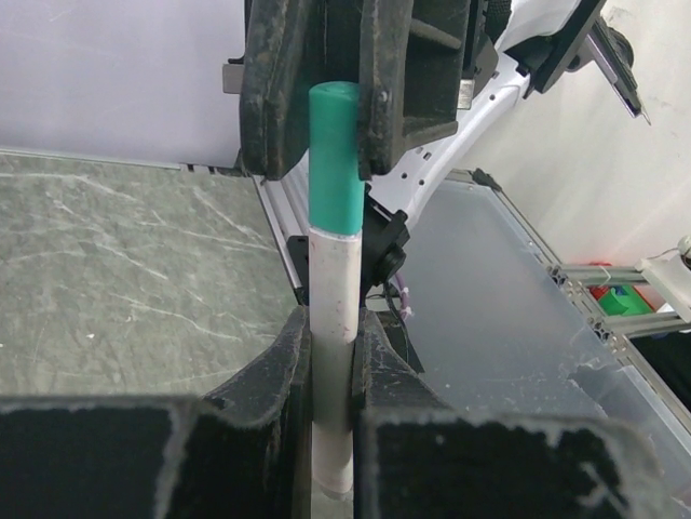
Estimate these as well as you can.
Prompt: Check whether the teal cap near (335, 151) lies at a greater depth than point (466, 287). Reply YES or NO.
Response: NO.

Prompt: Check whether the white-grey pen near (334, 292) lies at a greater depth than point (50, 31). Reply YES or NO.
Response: NO.

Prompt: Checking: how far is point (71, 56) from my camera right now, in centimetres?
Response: Close to 54.1 cm.

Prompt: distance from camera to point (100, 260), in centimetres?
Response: About 48.4 cm.

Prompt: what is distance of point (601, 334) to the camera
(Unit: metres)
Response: Estimated at 0.746 m.

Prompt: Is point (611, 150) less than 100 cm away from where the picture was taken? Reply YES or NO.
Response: NO.

